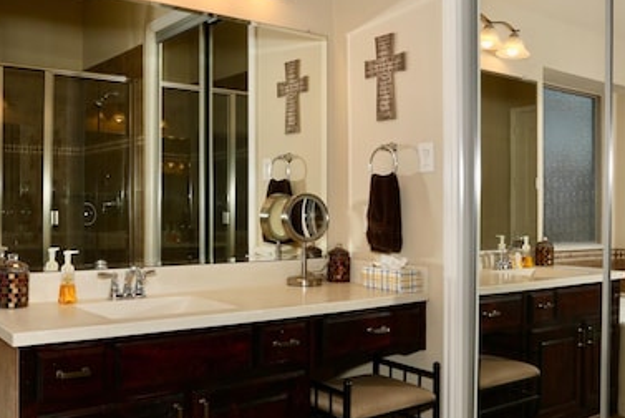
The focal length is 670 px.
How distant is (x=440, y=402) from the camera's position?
286 cm

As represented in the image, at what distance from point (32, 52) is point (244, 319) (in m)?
1.32

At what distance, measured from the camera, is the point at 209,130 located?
302 cm

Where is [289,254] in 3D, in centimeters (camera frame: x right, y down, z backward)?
(-12, 22, -324)

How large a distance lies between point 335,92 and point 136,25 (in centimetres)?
108

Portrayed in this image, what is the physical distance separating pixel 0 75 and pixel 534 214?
209cm

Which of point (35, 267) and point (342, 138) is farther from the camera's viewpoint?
point (342, 138)

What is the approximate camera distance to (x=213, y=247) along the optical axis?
2985mm

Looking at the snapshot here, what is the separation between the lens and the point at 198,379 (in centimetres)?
222

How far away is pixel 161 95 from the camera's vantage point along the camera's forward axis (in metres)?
2.86

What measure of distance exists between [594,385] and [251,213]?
1.55 metres

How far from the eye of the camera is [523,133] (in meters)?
2.69

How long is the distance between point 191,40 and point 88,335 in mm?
1512

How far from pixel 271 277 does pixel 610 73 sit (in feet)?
5.32

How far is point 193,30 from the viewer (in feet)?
9.64

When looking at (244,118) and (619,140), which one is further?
(244,118)

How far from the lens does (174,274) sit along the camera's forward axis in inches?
110

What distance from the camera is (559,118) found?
255 centimetres

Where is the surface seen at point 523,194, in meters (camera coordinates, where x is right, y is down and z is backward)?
(0.80, -0.06, -2.70)

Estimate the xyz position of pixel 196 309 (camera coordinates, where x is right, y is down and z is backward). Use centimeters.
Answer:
(-45, 39, -256)

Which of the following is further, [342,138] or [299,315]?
[342,138]
